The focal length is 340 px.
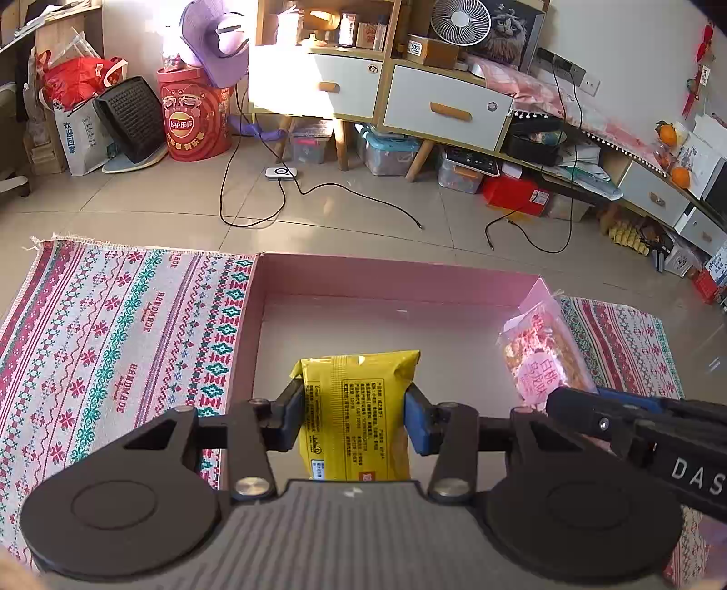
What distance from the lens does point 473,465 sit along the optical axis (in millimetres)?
66

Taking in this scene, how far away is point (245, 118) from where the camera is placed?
989mm

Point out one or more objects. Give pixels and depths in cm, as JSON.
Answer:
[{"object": "yellow foil snack packet", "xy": [356, 414], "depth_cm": 14.0}]

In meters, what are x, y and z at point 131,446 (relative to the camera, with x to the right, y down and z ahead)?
(-0.057, 0.035, 0.068)

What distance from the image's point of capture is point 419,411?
4.54 inches

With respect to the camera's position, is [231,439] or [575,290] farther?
[575,290]

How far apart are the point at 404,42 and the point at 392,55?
0.06 meters

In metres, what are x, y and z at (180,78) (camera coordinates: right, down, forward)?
(-0.545, -0.732, 0.776)

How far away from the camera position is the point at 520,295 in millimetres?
294

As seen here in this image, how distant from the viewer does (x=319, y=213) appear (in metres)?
0.90

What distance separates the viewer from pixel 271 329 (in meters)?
0.26

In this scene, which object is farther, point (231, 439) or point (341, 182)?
point (341, 182)

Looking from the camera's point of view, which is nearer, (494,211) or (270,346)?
(270,346)

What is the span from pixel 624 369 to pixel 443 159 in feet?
3.04

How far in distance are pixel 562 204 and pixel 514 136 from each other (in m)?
0.38

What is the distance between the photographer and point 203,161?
1013 millimetres

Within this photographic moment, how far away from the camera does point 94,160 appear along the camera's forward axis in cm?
92.5

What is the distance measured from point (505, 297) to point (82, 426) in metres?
0.37
